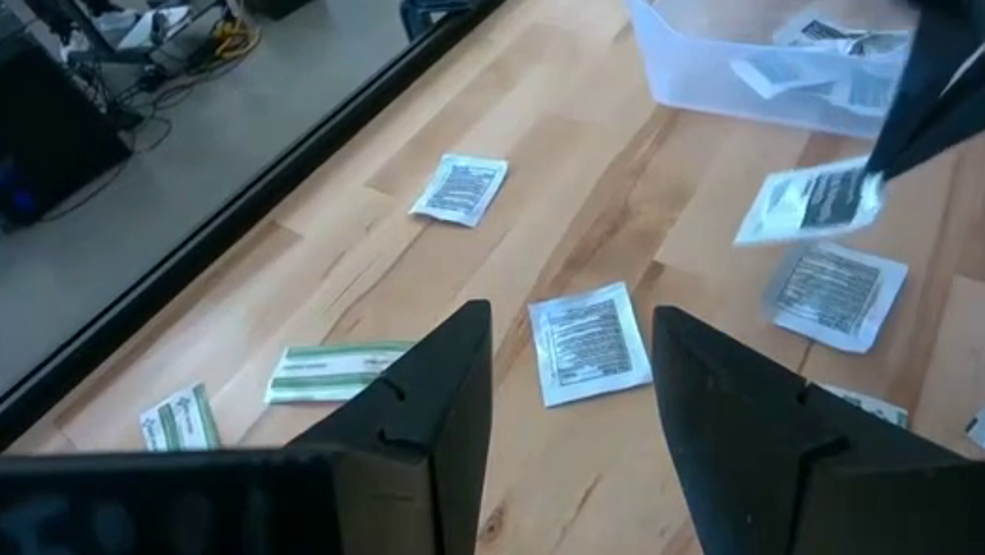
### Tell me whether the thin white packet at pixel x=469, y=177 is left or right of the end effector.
left

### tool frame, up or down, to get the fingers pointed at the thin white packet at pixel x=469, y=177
down

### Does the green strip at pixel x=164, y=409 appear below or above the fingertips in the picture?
below

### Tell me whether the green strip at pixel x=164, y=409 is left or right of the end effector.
left

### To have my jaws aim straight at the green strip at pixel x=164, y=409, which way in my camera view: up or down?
down

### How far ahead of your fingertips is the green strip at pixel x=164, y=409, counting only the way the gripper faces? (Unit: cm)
18.3 centimeters

